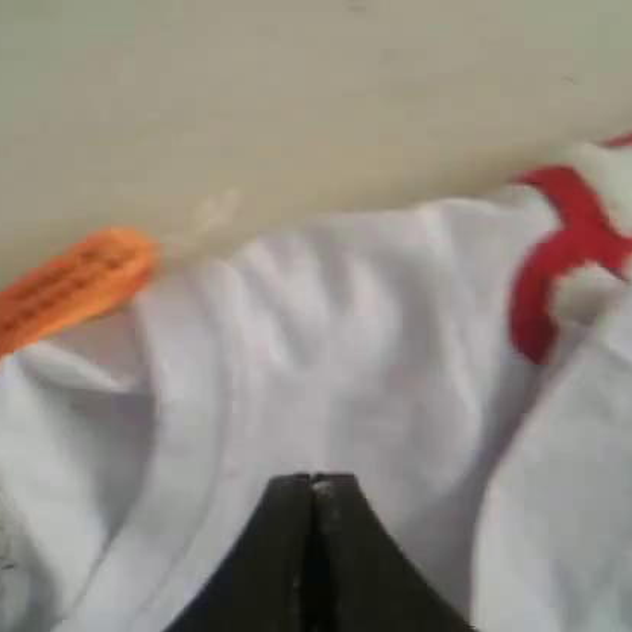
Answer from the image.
Where does the small orange neck tag located at column 64, row 290 sit, left or right, with respect to the gripper?
Left
Determine the axial distance between the fingertips and the small orange neck tag located at column 64, row 290.
2.8 inches
Up or down from the gripper's aim in the wrist cam: how far to the small orange neck tag located at column 64, row 290?
Up 0.7 inches
